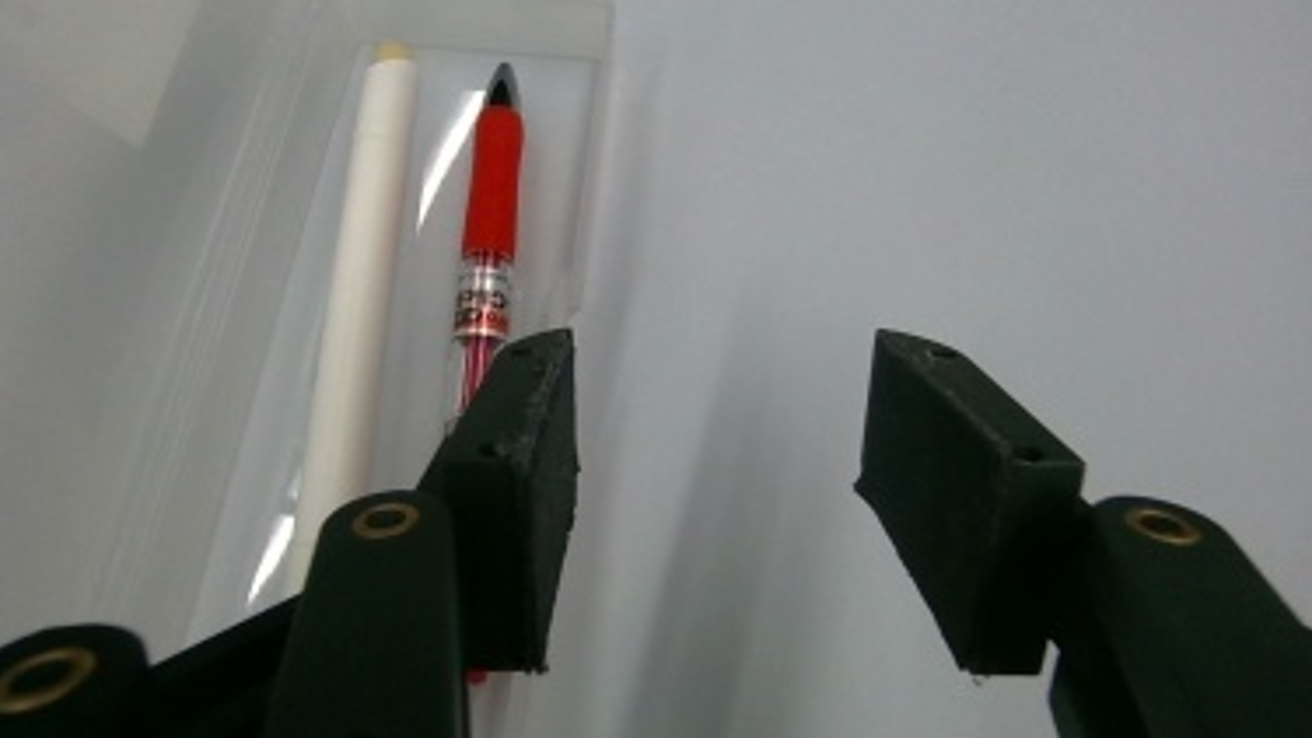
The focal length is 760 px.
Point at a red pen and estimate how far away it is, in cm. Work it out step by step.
Location: (491, 236)
Edge pixels: (461, 237), (517, 242)
Span in pixels = sqrt((517 - 461)^2 + (242 - 237)^2) = 56 px
True span ≈ 1.2 cm
Distance from the camera = focal length * true span / span in pixels = 760 * 1.2 / 56 = 16.3 cm
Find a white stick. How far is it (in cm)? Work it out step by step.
Location: (351, 348)
Edge pixels: (328, 315), (383, 324)
Span in pixels = sqrt((383 - 328)^2 + (324 - 315)^2) = 56 px
True span ≈ 1.1 cm
Distance from the camera = focal length * true span / span in pixels = 760 * 1.1 / 56 = 14.9 cm
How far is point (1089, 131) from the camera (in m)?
0.192
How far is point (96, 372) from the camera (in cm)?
16.6
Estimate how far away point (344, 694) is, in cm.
5.0
